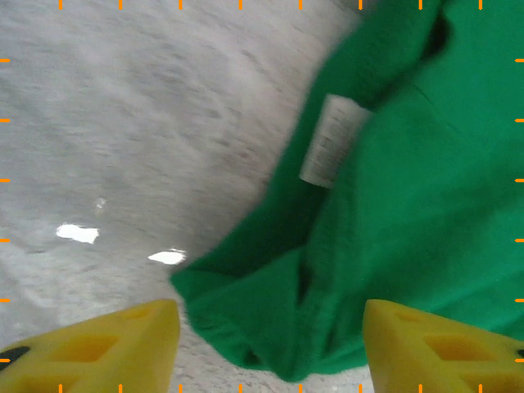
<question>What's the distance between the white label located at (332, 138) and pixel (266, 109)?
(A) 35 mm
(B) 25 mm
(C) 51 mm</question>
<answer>B</answer>
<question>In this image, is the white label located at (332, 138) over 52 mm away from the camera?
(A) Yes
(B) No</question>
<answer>A</answer>
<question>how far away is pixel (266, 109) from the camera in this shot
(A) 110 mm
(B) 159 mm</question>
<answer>A</answer>
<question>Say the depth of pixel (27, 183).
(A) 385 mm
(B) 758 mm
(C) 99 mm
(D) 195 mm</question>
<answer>C</answer>
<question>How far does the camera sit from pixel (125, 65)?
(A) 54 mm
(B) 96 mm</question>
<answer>B</answer>
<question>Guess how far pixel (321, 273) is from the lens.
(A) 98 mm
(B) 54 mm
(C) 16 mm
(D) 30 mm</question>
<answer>A</answer>
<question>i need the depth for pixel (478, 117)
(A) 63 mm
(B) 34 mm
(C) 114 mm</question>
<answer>C</answer>
